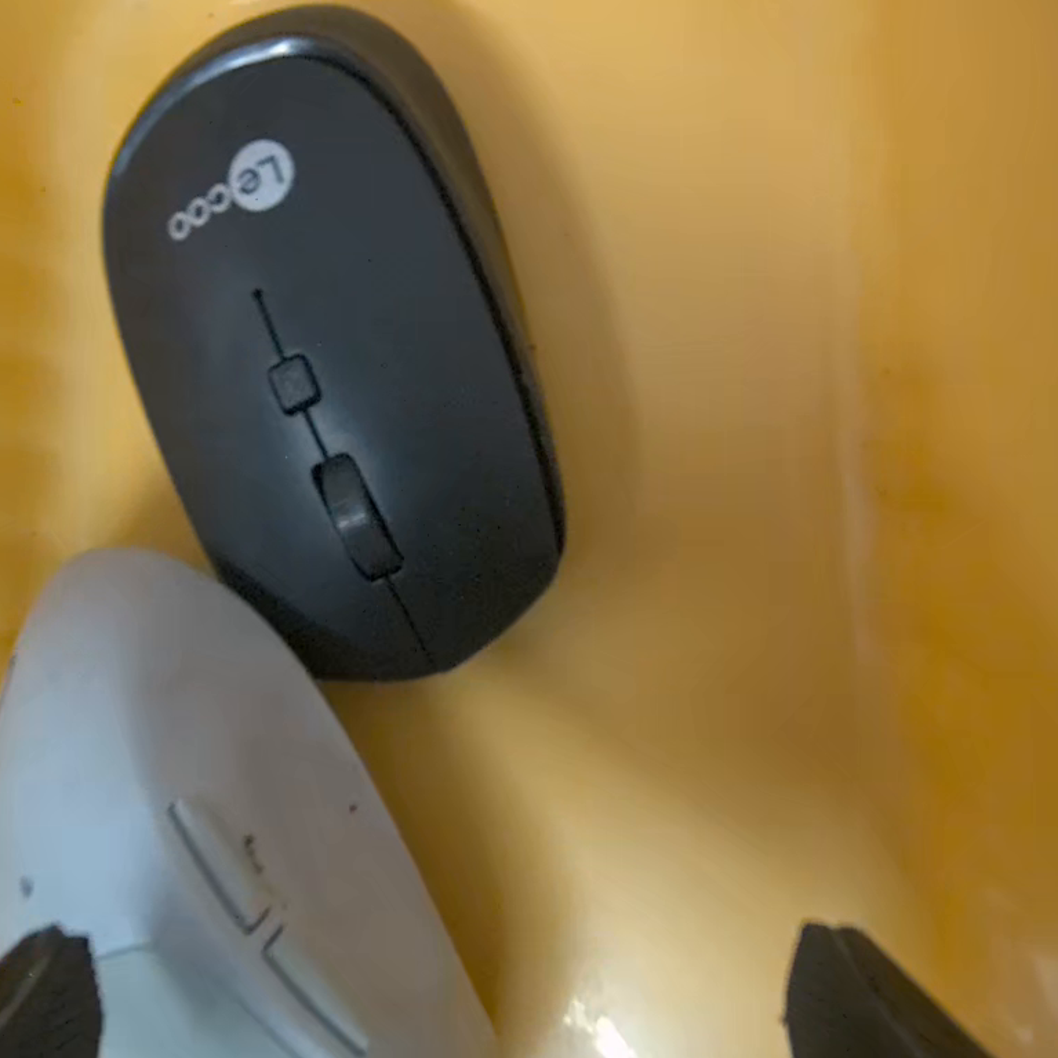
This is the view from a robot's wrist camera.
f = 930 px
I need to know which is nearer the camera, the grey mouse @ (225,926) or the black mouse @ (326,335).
the grey mouse
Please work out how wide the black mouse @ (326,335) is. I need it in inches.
approximately 2.4 inches
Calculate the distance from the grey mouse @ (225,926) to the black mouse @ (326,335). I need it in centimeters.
approximately 7.3 centimeters
